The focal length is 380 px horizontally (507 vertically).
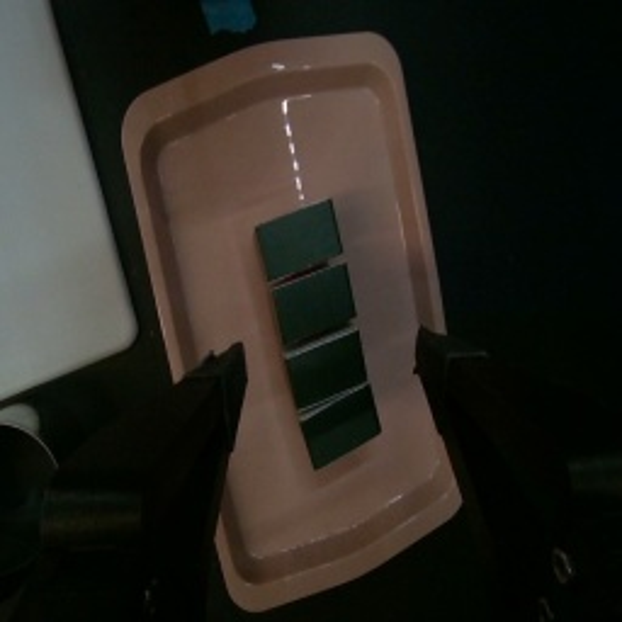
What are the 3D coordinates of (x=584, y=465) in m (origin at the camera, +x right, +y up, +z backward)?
(0.052, -0.022, -0.072)

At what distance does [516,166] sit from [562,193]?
0.117 ft

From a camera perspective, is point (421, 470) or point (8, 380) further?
point (421, 470)

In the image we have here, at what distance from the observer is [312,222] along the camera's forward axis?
0.192 m

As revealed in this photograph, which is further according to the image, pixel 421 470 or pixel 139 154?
pixel 421 470

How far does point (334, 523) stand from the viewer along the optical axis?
0.746 feet

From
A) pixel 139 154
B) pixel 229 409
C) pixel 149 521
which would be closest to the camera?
pixel 149 521

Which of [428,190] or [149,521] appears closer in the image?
[149,521]

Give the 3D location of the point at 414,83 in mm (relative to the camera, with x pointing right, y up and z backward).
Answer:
(57, 97, -214)

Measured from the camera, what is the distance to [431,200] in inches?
8.71

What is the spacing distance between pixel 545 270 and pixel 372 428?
0.454ft

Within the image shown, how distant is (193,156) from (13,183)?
8.4cm

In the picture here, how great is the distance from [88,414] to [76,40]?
142 mm

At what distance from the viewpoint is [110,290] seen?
194 mm

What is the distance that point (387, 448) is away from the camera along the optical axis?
0.230 m

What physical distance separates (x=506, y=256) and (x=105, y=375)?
0.237 m

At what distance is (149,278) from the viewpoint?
0.655 feet

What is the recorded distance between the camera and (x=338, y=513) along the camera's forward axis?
22.8cm

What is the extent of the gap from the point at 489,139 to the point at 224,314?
0.173 metres

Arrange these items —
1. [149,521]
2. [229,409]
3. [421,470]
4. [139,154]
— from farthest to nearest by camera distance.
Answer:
1. [421,470]
2. [139,154]
3. [229,409]
4. [149,521]

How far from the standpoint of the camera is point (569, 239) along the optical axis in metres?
0.240

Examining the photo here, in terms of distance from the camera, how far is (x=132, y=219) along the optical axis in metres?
0.196

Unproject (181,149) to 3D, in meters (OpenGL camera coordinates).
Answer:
(-0.069, 0.063, -0.196)
